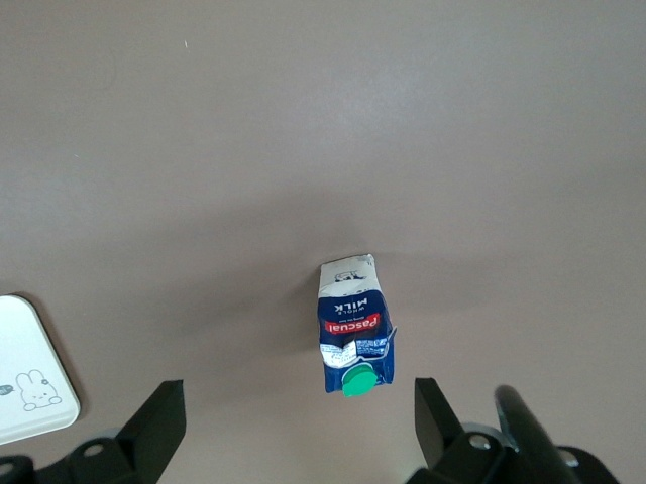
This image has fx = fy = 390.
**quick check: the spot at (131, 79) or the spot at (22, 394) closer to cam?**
spot at (131, 79)

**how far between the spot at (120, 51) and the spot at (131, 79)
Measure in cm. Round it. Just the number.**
3

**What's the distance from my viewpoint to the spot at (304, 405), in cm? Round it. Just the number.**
60

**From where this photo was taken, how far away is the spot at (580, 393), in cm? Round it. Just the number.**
61

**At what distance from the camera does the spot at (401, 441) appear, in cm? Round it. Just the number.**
62

